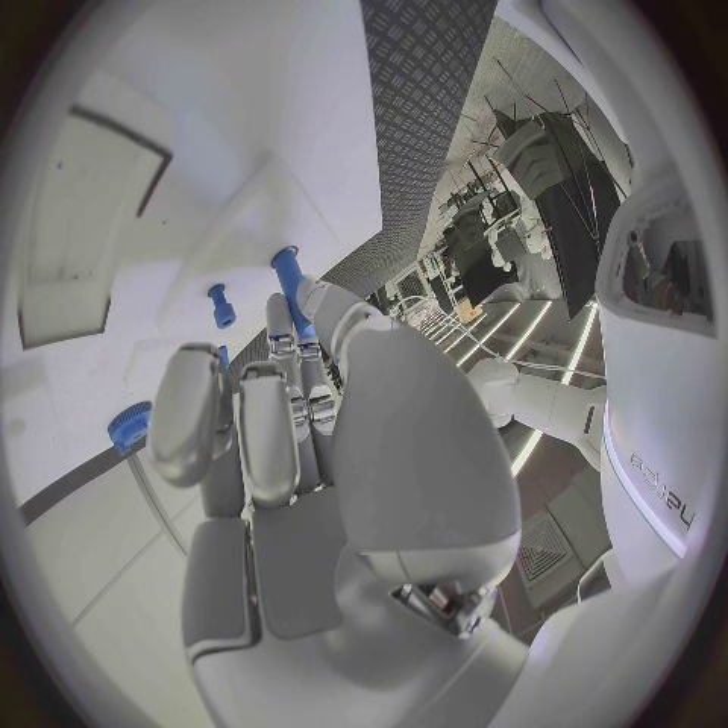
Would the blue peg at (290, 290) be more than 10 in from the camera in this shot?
No.
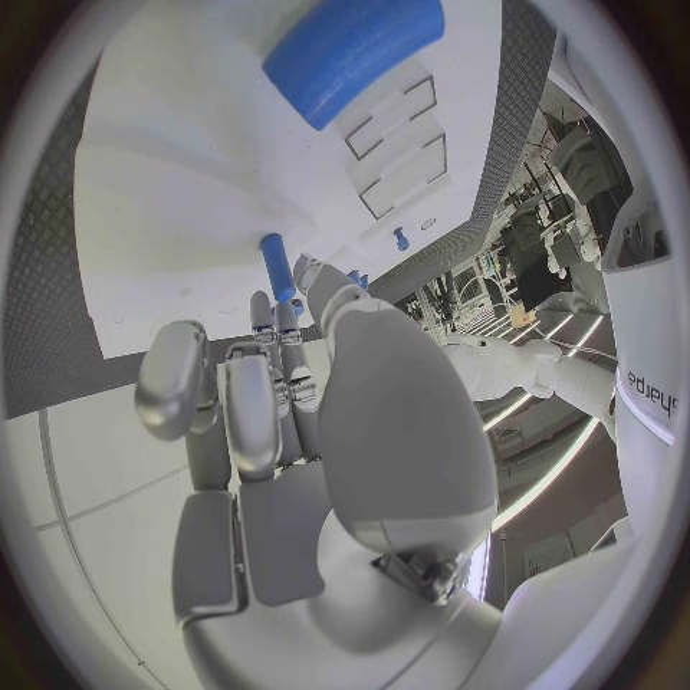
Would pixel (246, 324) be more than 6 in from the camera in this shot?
Yes.
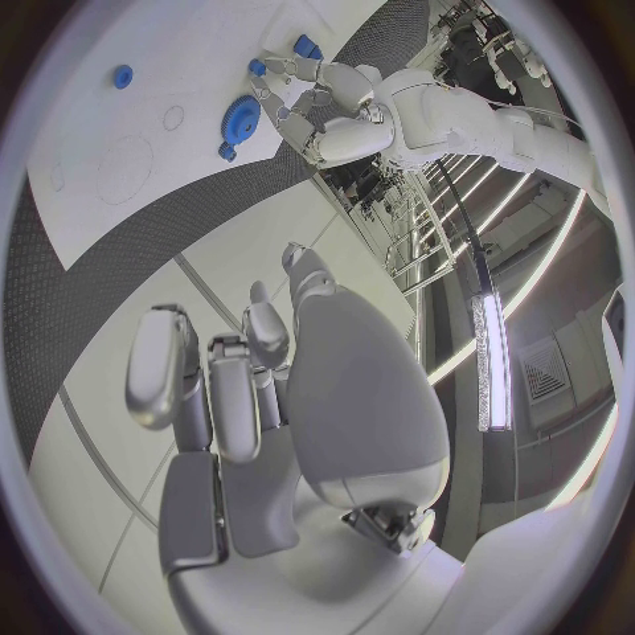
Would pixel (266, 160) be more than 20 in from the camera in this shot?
No.
